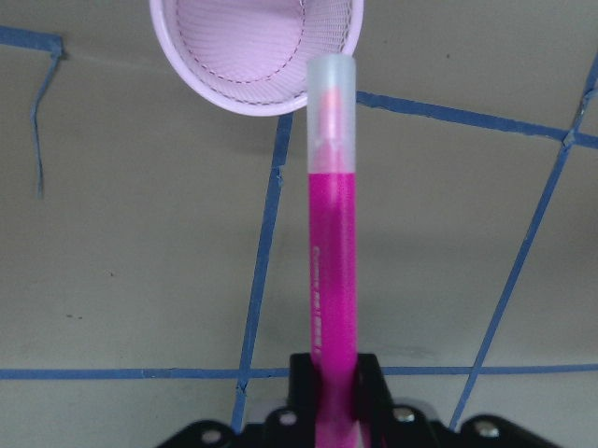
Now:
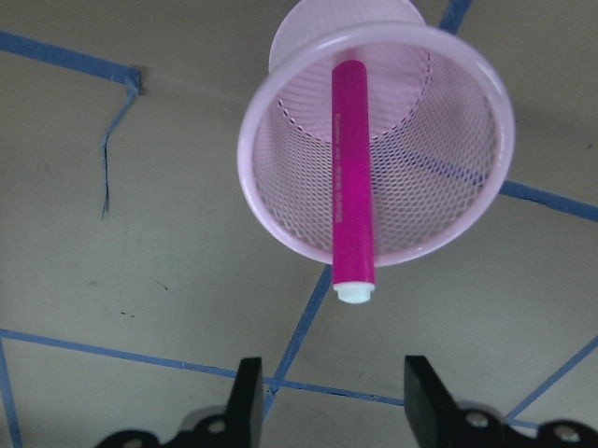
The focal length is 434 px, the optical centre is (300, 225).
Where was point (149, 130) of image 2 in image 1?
[75, 94]
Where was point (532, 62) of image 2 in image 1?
out of view
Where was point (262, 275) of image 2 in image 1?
[205, 239]
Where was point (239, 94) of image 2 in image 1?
[153, 47]
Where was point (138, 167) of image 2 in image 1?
[69, 136]
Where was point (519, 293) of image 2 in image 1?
[442, 213]
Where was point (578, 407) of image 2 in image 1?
[536, 336]
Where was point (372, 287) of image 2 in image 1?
moved
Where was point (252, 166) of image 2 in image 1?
[164, 21]
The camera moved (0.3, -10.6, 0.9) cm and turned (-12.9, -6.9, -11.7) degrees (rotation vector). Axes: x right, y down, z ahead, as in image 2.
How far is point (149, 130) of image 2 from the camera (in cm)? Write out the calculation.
In image 1: (75, 94)
Lens distortion: small
Corrected for the turn = (75, 94) rotated by (12.9, 6.9, 11.7) degrees = (160, -54)
Disparity in y = -54 - 130 = -184 px
Pixels from centre = -54 - 225 = -279 px
Depth = (focal length * move down - pixels from centre * move ahead) / disparity = (434 * (-10.6) - (-279) * 0.9) / (-184) = (-4600.4 - (-251.1)) / (-184) = -4349.3 / (-184) = 23.6 cm
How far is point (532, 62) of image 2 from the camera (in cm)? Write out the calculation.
In image 1: out of view, so can't triangulate
Depth ≈ 21.2 cm
